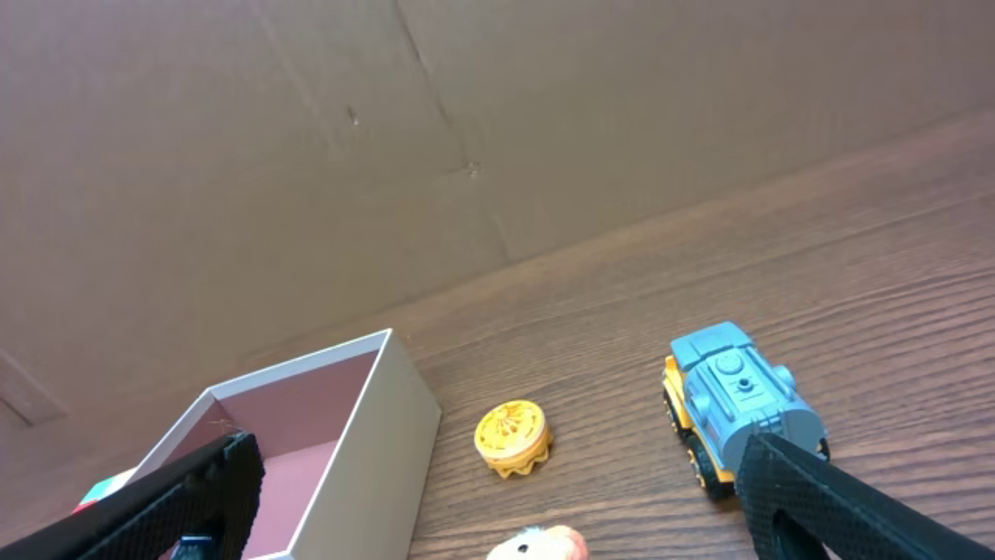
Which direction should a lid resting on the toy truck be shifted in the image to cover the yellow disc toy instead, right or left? left
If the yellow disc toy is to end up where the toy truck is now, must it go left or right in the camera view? right
